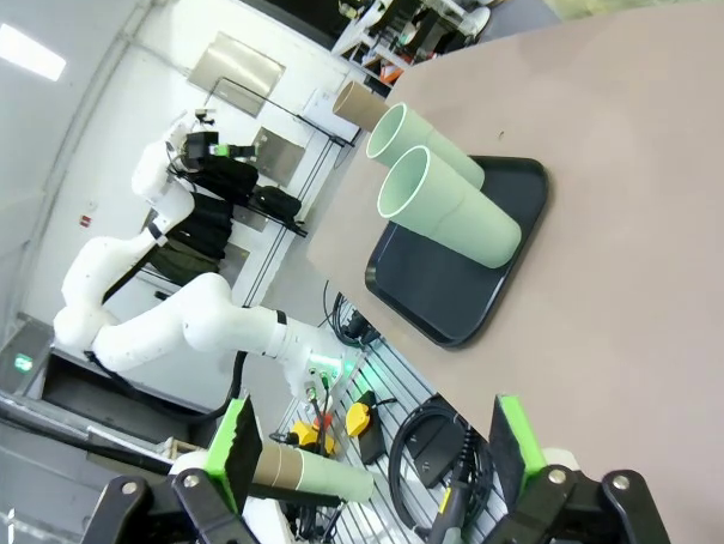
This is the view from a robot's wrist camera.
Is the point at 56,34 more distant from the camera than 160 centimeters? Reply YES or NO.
YES
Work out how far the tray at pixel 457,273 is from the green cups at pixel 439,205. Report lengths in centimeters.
16.8 centimeters
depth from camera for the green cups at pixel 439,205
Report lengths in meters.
0.430 meters
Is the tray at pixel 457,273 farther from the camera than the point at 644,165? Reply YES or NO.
YES
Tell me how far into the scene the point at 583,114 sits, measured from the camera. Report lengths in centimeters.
47.5 centimeters
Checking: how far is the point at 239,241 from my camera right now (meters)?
4.279 meters
